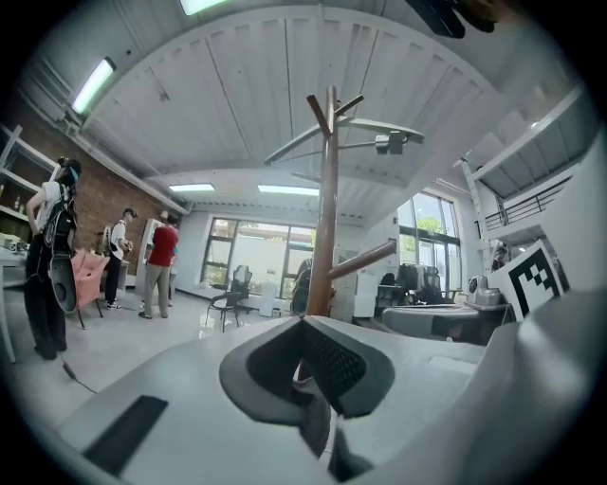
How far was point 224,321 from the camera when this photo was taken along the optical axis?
2183mm

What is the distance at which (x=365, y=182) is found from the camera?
7.200ft

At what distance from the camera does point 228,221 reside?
157.37 inches

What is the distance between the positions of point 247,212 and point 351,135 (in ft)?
10.837

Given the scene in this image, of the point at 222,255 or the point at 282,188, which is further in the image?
the point at 222,255

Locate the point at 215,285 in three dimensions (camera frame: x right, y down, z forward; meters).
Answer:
(-2.382, 1.154, 3.480)

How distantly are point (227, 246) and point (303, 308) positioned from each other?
3008 mm

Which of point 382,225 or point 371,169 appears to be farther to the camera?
point 382,225

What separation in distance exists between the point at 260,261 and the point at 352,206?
9.166ft

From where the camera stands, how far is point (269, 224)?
4032 mm

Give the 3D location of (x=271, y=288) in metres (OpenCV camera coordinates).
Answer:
(-0.763, 1.098, 3.354)

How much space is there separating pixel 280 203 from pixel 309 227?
3.491 ft

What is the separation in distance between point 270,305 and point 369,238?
3.054 meters

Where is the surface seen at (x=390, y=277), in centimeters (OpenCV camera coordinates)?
(226.9, 87.9, 335.2)

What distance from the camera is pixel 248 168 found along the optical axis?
2.138 meters

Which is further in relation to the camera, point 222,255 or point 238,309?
point 222,255

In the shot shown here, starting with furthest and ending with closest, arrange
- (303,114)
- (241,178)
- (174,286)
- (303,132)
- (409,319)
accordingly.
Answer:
(174,286), (241,178), (303,132), (303,114), (409,319)

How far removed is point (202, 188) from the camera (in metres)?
2.377

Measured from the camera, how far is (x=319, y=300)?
19.2 cm

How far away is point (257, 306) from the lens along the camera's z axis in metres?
3.330

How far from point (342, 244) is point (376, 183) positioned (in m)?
1.765

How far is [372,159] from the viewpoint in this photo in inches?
74.69

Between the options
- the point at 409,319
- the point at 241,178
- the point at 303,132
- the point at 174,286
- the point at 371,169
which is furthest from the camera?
the point at 174,286
